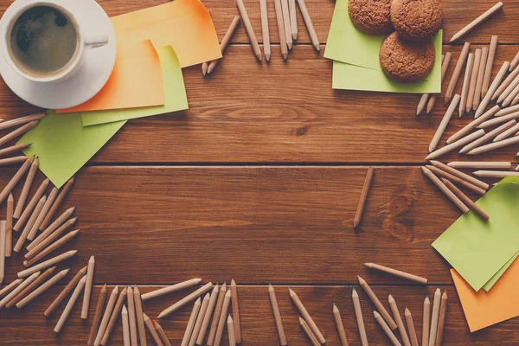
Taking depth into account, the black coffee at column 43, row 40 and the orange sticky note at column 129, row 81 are 11 cm apart.
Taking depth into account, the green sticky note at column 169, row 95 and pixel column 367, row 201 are 27 cm apart.
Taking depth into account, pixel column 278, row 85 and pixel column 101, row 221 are 27 cm apart.
